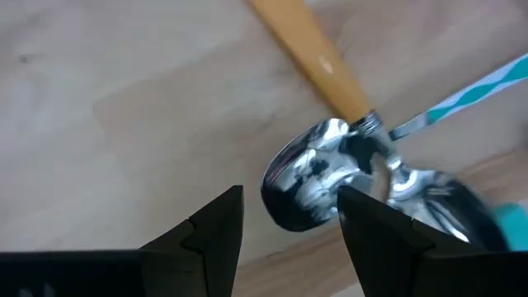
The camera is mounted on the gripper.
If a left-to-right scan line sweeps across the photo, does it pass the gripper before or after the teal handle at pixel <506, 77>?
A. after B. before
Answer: B.
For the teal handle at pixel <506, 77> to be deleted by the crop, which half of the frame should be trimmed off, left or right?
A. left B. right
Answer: B.
